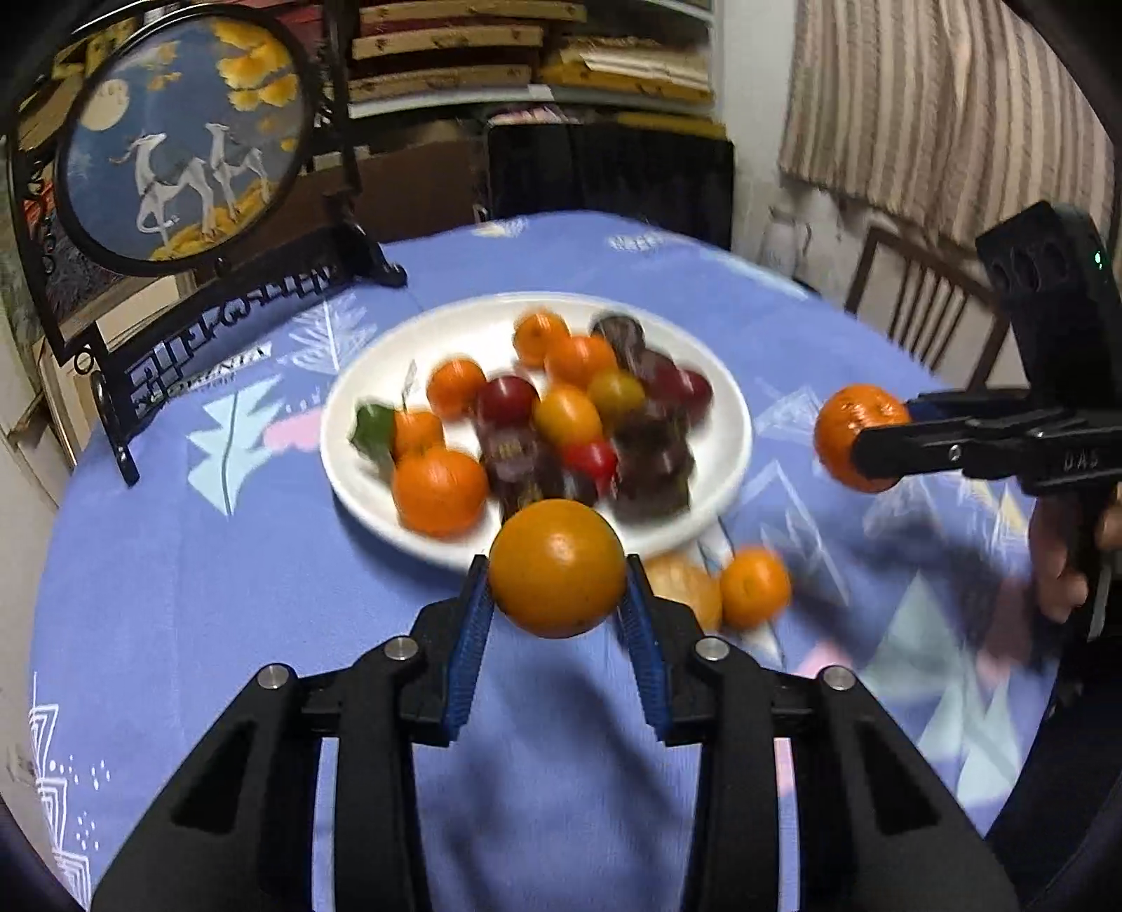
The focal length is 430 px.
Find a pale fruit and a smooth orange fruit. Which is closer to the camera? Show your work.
Pale fruit: pixel (683, 588), depth ≈ 16.4 cm
Smooth orange fruit: pixel (557, 566), depth ≈ 10.0 cm
Compare the depths: 10.0 < 16.4
Closer: smooth orange fruit
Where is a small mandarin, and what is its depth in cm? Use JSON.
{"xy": [753, 586], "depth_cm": 16.2}
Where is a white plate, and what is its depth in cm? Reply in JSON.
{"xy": [731, 412], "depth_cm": 24.8}
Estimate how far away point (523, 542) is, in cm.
10.6
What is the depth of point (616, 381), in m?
0.248
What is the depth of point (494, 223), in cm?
66.9
